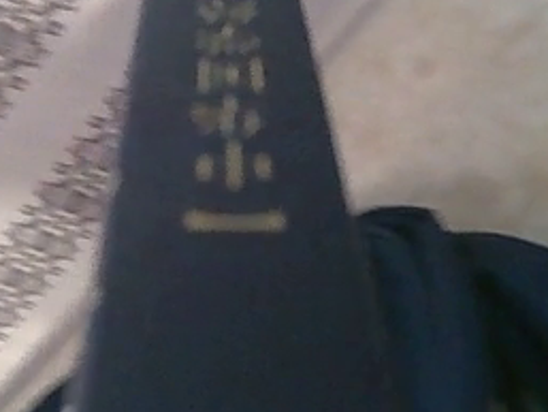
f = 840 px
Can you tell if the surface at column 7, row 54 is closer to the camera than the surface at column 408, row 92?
no

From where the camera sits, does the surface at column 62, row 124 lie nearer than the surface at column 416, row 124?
no

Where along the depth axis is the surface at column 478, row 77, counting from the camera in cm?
49.5

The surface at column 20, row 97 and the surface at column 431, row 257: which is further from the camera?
surface at column 20, row 97

